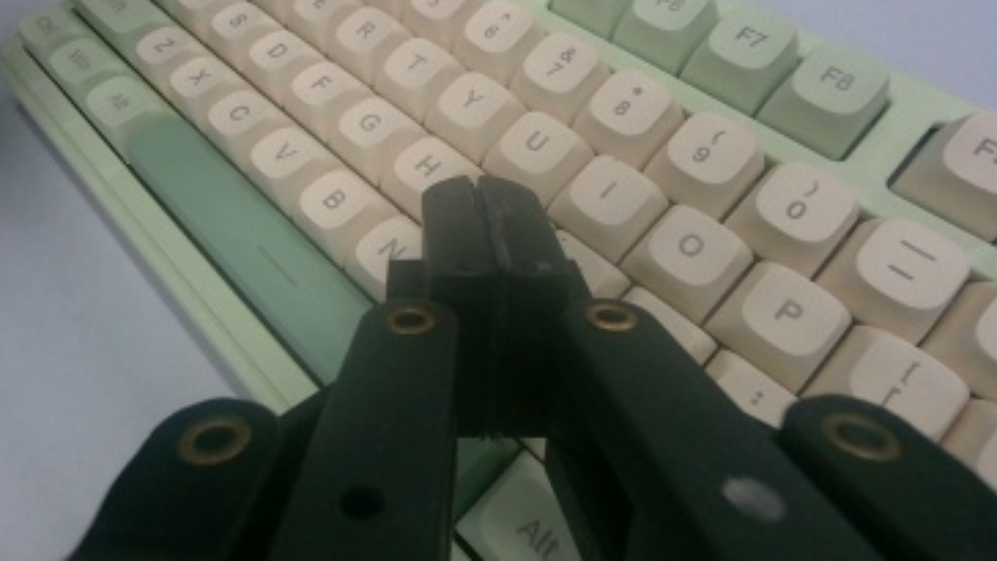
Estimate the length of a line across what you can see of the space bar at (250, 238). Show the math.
Real size ≈ 1.7 cm
Edges: (220, 269), (278, 211)
Size in pixels = √((278 - 220)² + (269 - 211)²) = 82 px
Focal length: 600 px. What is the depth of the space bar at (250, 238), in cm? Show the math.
Depth = focal length × real size / size in pixels = 600 × 1.7 / 82 = 12.4 cm
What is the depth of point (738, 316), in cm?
10.3
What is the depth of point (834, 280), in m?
0.105
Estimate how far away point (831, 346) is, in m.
0.099
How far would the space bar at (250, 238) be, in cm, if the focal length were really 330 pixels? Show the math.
Depth = focal length × real size / size in pixels = 330 × 1.7 / 82 = 6.8 cm
